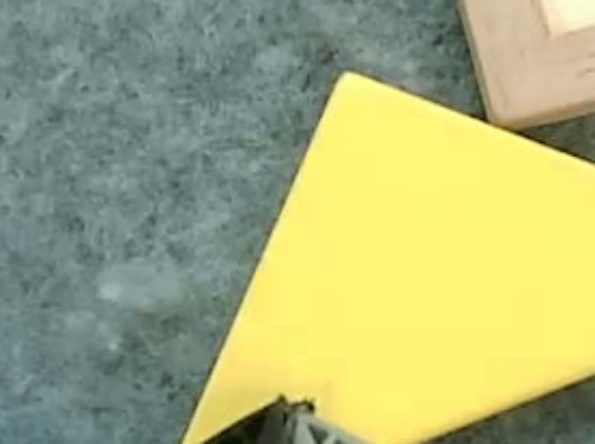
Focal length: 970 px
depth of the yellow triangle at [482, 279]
4.7in
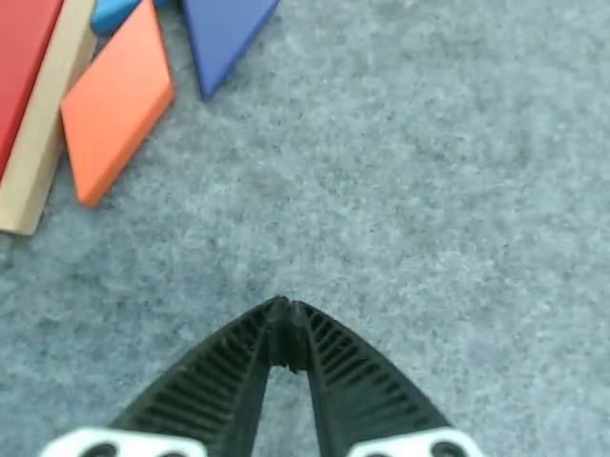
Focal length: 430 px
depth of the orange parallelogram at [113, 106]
5.4in
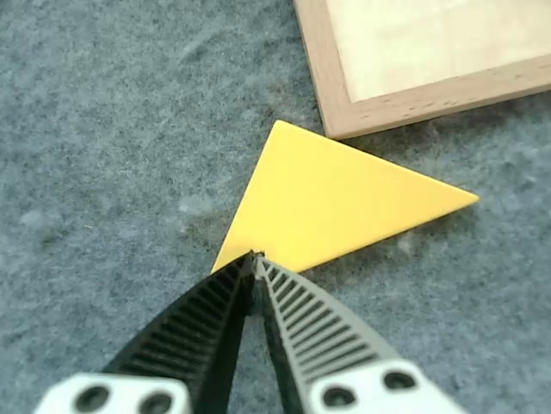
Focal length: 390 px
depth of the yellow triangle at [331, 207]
4.7in
